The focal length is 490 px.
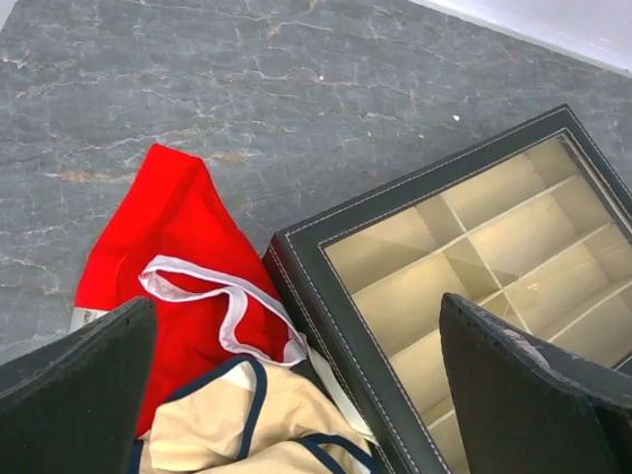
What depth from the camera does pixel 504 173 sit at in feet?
1.69

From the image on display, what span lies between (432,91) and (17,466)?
55.1cm

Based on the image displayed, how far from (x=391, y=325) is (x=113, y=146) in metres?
0.30

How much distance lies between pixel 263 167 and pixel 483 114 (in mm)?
269

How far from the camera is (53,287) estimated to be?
1.250ft

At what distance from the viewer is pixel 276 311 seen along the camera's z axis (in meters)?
0.39

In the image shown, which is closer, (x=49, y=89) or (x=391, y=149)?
(x=49, y=89)

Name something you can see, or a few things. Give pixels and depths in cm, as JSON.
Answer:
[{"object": "black compartment box", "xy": [404, 195], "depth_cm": 40.5}]

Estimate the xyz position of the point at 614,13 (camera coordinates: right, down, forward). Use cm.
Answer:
(36.4, -27.3, 60.6)

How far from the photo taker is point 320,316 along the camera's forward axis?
1.164 ft

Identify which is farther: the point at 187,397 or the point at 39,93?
the point at 39,93

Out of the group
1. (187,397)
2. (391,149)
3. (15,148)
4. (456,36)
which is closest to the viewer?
(187,397)

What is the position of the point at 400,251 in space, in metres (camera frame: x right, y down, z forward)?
(0.081, 0.014, 0.471)

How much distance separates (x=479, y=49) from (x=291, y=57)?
0.24 m

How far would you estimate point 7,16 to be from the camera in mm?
451

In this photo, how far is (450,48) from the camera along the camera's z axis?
58.6cm

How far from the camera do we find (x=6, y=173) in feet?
1.32

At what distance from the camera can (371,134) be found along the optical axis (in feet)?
1.68
